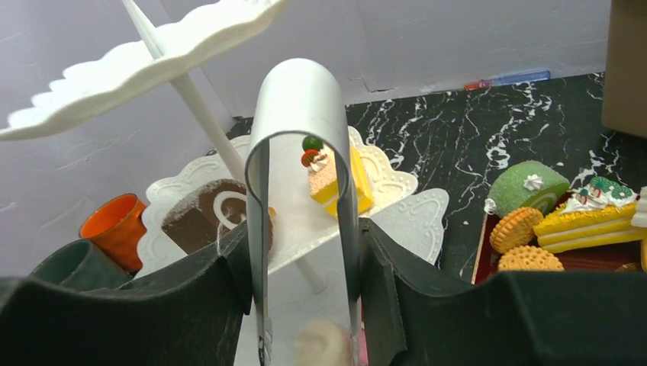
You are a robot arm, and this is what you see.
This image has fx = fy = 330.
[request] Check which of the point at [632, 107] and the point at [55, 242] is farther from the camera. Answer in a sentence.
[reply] Comparing how far the point at [632, 107] and the point at [55, 242] are from the camera, the farther is the point at [55, 242].
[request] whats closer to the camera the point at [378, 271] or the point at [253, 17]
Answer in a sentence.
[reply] Between the point at [378, 271] and the point at [253, 17], the one that comes first in depth is the point at [378, 271].
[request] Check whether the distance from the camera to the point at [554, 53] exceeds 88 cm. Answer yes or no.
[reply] no
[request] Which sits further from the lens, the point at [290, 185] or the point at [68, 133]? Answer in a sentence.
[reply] Ranking the point at [68, 133] and the point at [290, 185] by depth, the farther comes out as the point at [68, 133].
